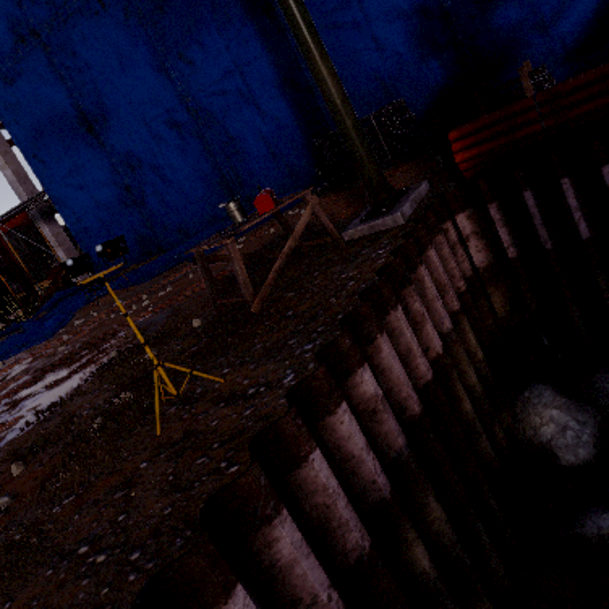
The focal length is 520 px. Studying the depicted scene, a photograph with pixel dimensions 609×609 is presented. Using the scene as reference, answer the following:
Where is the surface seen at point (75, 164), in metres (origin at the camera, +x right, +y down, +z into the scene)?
(-8.00, -5.04, 18.80)

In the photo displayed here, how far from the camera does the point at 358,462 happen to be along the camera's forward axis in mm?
4219

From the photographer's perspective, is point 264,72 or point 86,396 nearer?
point 86,396

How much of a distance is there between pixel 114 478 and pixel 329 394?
1.72 metres

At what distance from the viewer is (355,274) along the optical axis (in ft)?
19.1

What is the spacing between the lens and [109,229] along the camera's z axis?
1967 cm

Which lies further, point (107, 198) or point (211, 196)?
point (107, 198)

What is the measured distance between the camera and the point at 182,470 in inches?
150

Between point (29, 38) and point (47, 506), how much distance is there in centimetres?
1754

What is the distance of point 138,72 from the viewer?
1566 centimetres

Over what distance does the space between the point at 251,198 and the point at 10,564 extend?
13.3 m

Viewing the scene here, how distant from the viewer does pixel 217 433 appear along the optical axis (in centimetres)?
407

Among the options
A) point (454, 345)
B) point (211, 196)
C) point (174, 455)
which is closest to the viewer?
point (174, 455)

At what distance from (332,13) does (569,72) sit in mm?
5873

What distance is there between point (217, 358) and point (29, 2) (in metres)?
16.5

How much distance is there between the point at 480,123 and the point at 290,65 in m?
8.30

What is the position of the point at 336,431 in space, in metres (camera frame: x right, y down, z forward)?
(0.26, 0.95, 4.12)

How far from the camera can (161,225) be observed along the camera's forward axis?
1842cm

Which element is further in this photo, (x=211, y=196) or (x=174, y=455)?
(x=211, y=196)

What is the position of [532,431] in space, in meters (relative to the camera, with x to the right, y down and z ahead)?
(2.99, 1.64, 6.74)

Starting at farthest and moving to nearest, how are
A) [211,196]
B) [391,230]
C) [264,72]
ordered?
[211,196] → [264,72] → [391,230]

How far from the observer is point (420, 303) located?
18.7 feet

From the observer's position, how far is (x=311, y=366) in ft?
13.7
